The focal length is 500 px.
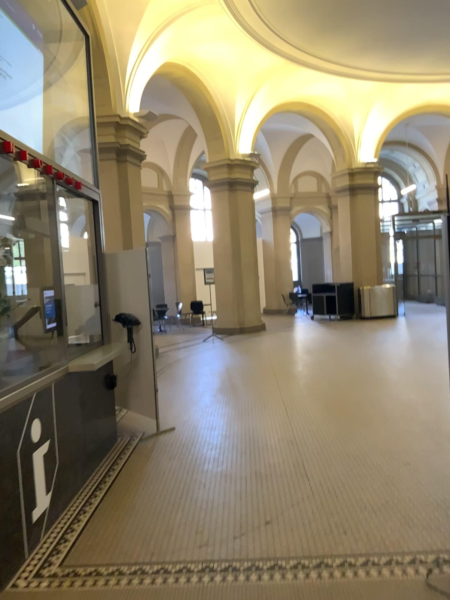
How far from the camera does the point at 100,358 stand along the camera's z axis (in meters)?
4.23

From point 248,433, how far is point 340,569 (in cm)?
233

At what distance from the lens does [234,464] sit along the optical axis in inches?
166

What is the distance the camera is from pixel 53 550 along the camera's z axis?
2967 mm

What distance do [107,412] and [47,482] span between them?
4.89 ft

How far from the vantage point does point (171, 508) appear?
3.47 meters

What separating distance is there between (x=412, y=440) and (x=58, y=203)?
11.8 feet

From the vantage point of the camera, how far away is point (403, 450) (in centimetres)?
428

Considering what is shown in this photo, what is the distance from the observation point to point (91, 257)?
4926mm

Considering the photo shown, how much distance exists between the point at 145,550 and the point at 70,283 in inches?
84.8

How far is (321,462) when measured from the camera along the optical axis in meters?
4.14

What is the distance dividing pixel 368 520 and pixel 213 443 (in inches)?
74.7

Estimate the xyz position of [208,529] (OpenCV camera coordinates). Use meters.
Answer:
(-0.10, 1.49, 3.15)

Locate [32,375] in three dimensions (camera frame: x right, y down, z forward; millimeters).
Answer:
(-1194, 510, 3129)

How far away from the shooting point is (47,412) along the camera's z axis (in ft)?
10.7

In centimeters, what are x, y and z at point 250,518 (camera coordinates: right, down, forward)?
(17, 147, 327)

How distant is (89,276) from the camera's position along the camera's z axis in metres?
4.85

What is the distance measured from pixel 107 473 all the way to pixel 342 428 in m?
2.26
